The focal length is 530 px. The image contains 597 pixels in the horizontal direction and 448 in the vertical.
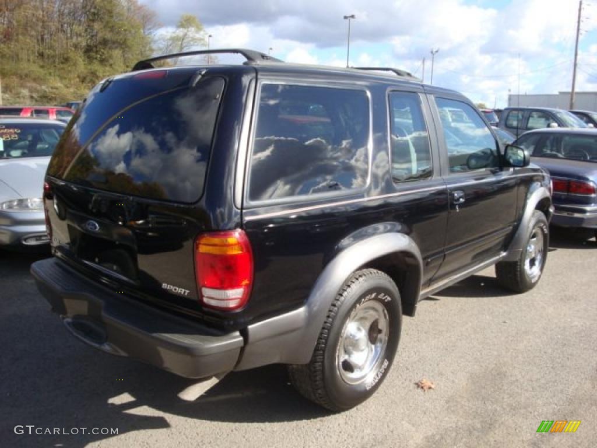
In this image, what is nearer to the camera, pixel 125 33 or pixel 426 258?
pixel 426 258

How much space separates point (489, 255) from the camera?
14.9ft

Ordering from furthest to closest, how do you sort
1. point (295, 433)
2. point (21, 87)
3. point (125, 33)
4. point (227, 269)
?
point (125, 33) > point (21, 87) > point (295, 433) > point (227, 269)

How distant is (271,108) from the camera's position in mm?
2633

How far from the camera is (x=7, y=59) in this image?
36.5 meters

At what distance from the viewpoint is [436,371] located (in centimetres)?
367

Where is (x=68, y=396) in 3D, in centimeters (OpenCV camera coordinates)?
(-140, 105, 323)

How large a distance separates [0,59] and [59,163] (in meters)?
39.3

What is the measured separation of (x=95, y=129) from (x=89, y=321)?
109cm

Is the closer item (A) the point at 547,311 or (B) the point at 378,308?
(B) the point at 378,308

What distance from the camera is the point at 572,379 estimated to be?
142 inches

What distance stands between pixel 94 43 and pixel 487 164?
46030 mm

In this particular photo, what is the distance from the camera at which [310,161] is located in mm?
2771

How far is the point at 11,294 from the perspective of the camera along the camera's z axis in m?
4.83

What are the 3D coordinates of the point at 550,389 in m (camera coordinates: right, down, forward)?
(1.65, 1.08, 3.47)

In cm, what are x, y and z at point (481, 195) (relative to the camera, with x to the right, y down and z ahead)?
(141, -22, 408)

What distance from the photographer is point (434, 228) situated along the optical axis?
11.7ft

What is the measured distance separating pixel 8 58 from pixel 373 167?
4076 centimetres

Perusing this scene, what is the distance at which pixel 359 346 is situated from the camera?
3.21 m

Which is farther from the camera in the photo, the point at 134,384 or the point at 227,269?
the point at 134,384

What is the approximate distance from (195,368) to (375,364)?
4.42ft

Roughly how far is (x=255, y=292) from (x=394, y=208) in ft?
3.71

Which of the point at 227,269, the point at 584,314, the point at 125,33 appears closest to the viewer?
the point at 227,269
